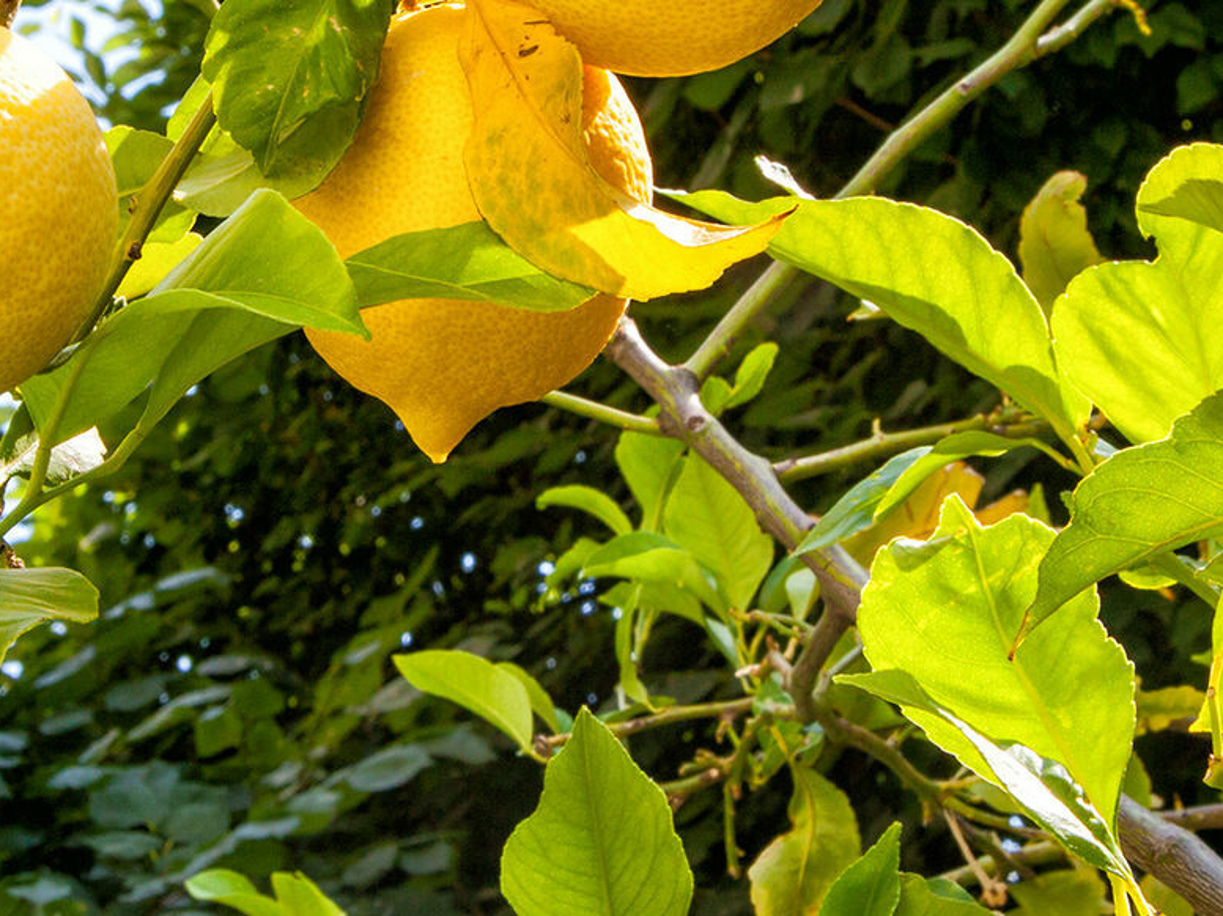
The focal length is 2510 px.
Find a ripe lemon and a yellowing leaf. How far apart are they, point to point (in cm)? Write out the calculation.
Ripe lemon: pixel (436, 197), depth ~ 50.4 cm
Yellowing leaf: pixel (562, 172), depth ~ 47.3 cm
Gap across the image ~ 2.5 cm
Depth gap = 50.4 - 47.3 = 3.1 cm
Distance = sqrt(gap across the image**2 + depth gap**2) = sqrt(2.5**2 + 3.1**2) = 4.0 cm
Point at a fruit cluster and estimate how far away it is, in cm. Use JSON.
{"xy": [8, 178], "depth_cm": 45.8}
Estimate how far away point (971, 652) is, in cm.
52.5
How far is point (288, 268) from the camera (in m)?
0.42
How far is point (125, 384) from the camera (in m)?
0.45
